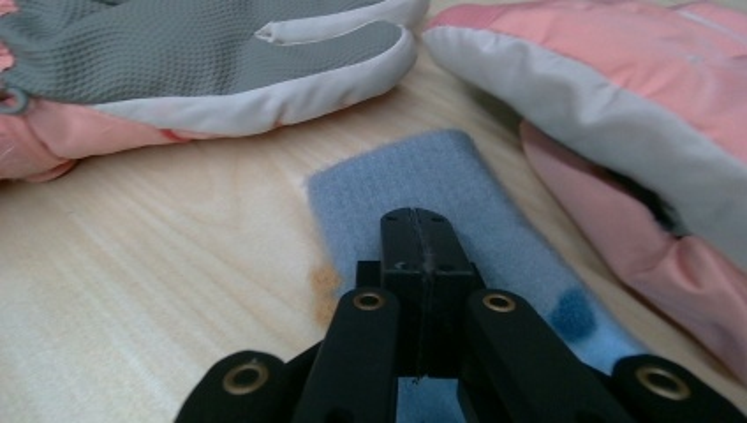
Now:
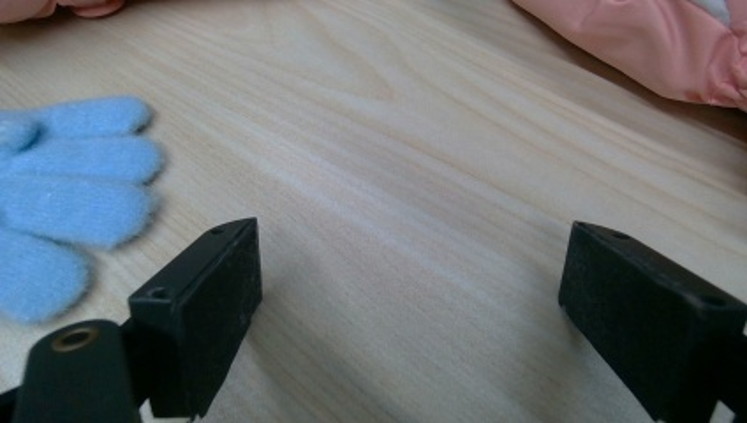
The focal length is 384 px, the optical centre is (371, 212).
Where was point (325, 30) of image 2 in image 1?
[302, 211]
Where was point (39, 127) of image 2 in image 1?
out of view
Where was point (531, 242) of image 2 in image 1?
out of view
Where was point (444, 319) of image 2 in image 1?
out of view
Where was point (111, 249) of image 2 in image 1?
out of view
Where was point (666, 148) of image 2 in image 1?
out of view
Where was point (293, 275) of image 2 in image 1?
out of view
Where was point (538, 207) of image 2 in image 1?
out of view
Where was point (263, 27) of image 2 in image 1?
[230, 201]
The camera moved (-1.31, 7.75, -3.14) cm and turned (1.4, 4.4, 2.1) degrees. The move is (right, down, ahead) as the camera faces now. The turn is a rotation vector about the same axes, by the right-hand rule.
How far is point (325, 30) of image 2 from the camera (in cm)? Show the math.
Match in image 1: (302, 211)
Lens distortion: small
Without the rotation = (302, 211) rotated by (-1.4, -4.4, -2.1) degrees = (271, 224)
Disparity in y = 224 - 30 = 194 px
Pixels from centre = 224 - 212 = 12 px
Depth = (focal length * move down - pixels from centre * move ahead) / disparity = (384 * 7.75 - 12 * (-3.14)) / 194 = (2976 - (-37.68)) / 194 = 3013.68 / 194 = 15.5 cm
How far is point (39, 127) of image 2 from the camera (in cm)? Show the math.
Match in image 1: out of view, so can't triangulate
Estimated depth ≈ 12.0 cm
